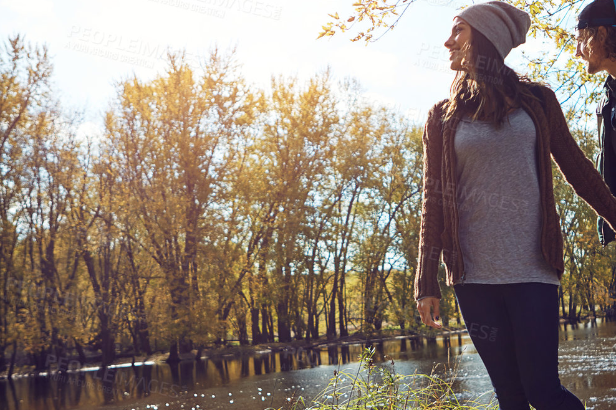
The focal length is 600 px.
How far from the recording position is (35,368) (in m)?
23.6

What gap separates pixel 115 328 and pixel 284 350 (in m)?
6.93

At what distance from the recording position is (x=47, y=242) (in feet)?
84.3

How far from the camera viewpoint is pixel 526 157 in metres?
2.02

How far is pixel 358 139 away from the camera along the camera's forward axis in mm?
29313

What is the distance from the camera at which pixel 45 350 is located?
2376 centimetres

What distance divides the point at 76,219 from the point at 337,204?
11719 mm

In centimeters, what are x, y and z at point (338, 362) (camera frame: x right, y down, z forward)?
(95, 488, 1819)

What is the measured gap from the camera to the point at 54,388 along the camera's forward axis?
17.5 m

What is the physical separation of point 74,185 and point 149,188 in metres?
3.43

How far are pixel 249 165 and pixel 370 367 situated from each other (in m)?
23.3

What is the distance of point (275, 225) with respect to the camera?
27.0 m

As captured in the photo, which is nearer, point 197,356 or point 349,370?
point 349,370

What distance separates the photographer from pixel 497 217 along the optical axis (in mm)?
1994

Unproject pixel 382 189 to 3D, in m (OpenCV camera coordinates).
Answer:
(3.87, -0.77, 30.60)

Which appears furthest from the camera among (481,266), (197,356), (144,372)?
(197,356)

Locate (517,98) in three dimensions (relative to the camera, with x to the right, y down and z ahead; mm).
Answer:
(744, -380, 2075)

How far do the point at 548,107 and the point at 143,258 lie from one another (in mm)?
25225

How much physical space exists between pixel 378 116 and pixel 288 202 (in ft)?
22.7

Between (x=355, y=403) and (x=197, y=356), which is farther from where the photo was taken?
(x=197, y=356)

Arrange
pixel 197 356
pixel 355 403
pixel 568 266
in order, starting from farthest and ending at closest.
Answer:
pixel 568 266
pixel 197 356
pixel 355 403

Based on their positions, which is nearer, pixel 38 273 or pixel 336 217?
pixel 38 273

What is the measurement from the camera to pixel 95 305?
82.4 ft
